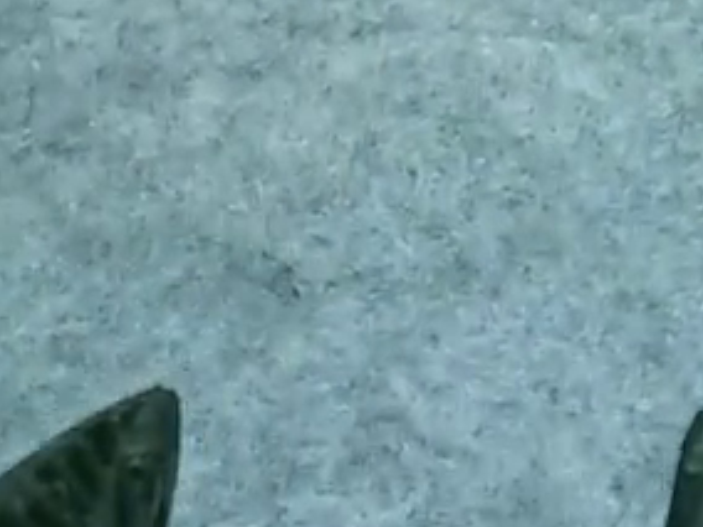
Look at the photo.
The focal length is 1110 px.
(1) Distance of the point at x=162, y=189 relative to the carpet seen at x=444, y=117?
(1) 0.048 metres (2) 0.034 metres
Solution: (1)
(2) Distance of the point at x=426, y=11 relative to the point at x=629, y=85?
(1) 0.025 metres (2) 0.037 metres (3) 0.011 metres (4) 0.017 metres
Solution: (2)
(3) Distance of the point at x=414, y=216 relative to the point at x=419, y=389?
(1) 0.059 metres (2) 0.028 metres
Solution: (2)
